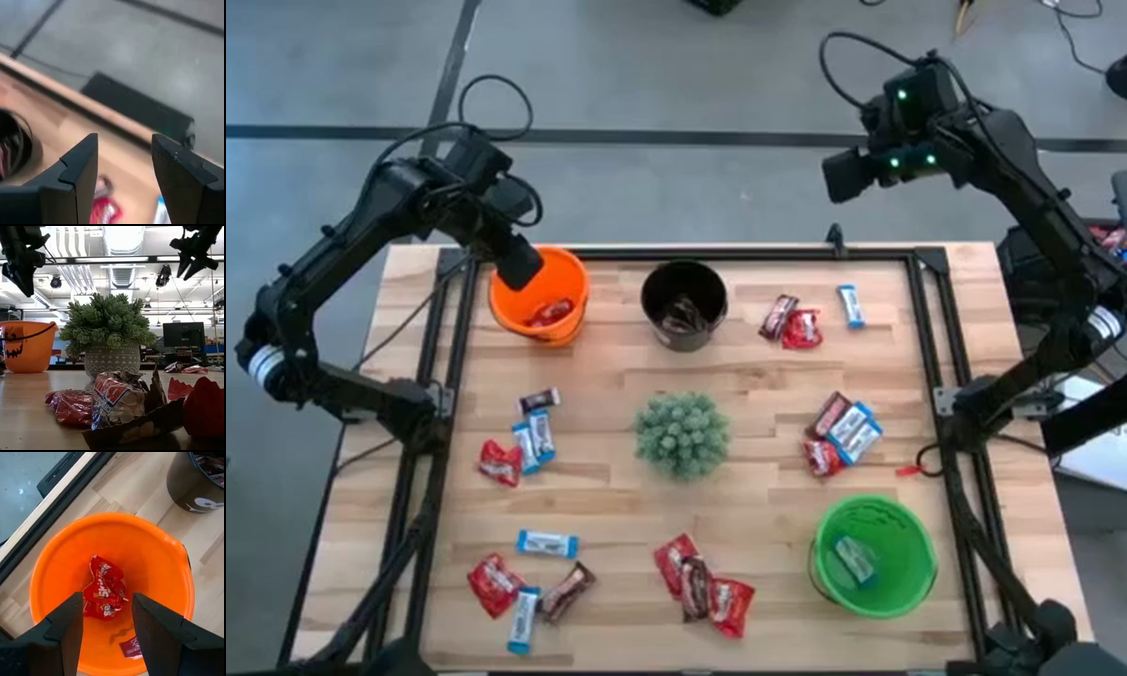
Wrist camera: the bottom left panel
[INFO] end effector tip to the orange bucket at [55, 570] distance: 13.4 cm
